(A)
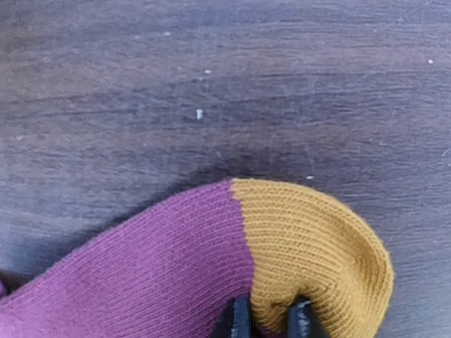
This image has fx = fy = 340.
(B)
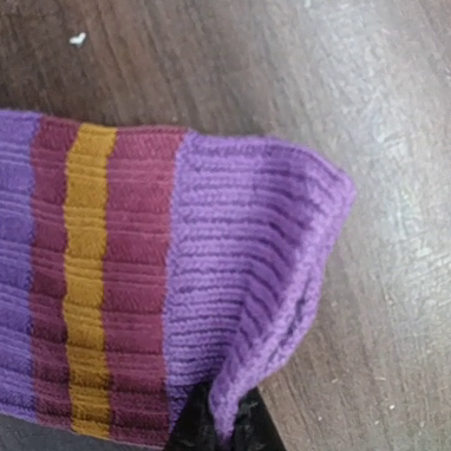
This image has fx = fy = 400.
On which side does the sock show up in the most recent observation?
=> left
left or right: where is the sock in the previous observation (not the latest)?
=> left
